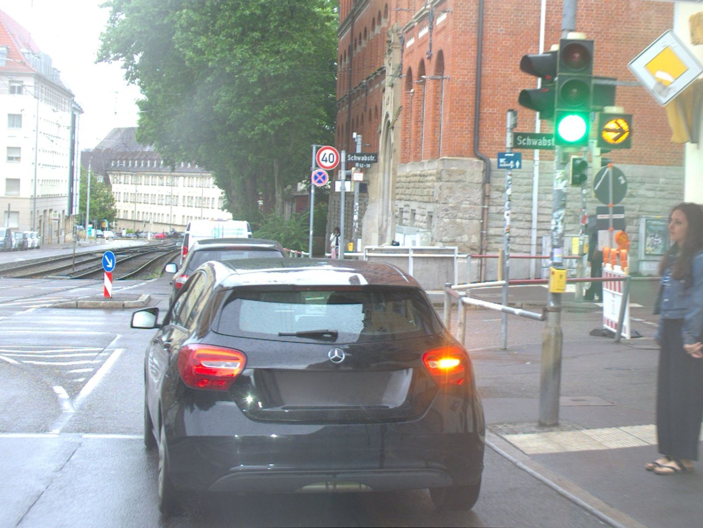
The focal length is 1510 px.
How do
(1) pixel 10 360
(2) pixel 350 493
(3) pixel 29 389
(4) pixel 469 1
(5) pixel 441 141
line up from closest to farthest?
(2) pixel 350 493, (3) pixel 29 389, (1) pixel 10 360, (4) pixel 469 1, (5) pixel 441 141

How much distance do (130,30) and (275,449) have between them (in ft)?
196

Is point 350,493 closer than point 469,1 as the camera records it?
Yes

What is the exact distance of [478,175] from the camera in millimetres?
37691

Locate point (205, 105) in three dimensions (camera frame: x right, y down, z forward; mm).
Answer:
(-7449, -8025, 76793)

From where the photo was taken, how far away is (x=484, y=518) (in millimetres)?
7673

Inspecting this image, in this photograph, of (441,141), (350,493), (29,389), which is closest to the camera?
(350,493)

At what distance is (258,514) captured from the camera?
7.92 meters

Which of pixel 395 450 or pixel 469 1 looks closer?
pixel 395 450

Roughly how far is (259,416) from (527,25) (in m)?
31.3

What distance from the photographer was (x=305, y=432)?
7.50 metres

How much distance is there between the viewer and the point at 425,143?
157 ft

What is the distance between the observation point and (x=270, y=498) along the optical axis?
7435 mm

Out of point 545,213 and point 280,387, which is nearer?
point 280,387

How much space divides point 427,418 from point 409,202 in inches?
1600

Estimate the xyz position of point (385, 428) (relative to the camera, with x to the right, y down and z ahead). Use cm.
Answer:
(17, 82, 757)

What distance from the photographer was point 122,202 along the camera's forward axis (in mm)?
29954

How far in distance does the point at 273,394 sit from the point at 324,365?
11.5 inches

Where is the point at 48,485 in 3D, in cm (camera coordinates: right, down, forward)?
(-187, 135, 931)

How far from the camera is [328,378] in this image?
7510mm

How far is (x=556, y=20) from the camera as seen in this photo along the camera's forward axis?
37.7m

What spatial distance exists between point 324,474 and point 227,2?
180ft

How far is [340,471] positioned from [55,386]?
8.16 m
